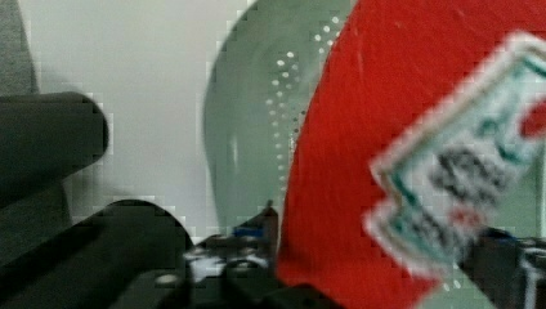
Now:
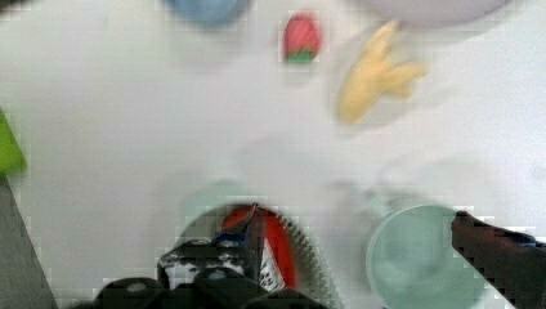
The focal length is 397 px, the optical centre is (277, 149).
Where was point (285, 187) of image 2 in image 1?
out of view
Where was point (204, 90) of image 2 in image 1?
out of view
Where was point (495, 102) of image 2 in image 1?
out of view
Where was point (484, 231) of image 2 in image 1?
on the gripper
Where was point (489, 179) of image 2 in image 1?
out of view
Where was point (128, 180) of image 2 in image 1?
out of view
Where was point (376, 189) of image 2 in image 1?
out of view
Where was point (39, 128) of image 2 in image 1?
out of view
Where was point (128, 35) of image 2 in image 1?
out of view
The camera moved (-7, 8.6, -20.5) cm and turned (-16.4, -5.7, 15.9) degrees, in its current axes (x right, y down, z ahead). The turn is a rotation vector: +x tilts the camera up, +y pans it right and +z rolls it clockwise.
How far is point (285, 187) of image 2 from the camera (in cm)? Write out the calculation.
Same point in image 1: out of view, so can't triangulate
Depth ≈ 46.5 cm
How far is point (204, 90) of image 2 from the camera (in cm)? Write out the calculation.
Same point in image 1: out of view, so can't triangulate
Depth ≈ 45.0 cm
